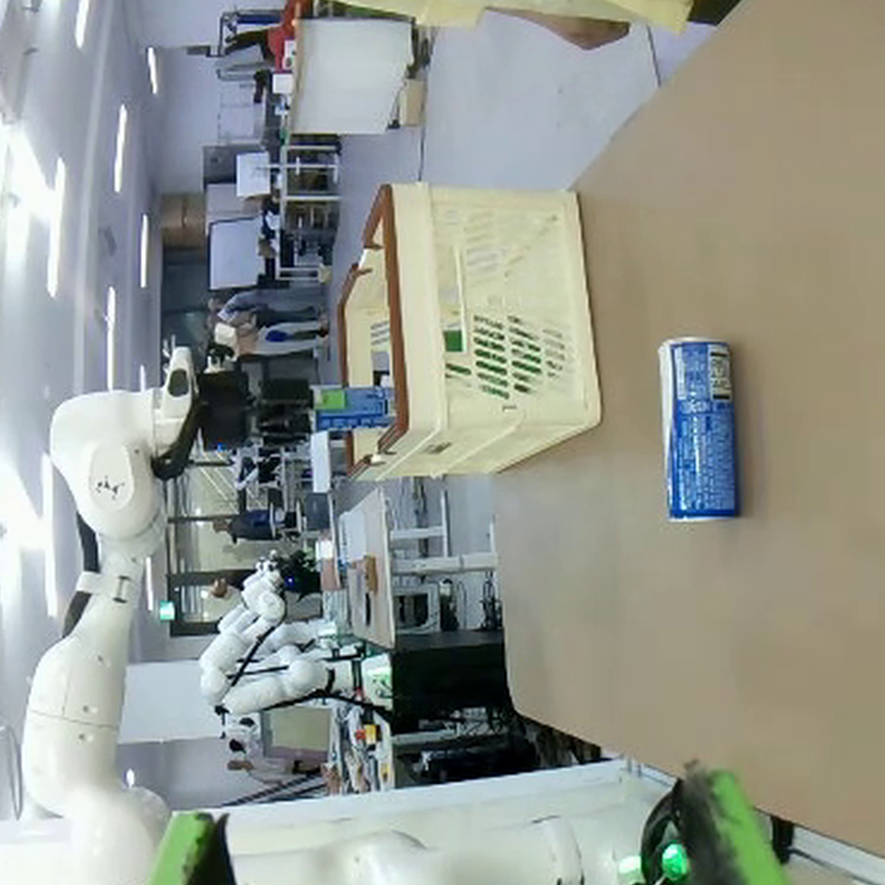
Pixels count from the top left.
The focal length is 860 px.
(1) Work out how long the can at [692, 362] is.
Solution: 132mm
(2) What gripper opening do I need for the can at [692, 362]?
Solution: 51mm
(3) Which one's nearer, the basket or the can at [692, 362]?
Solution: The can
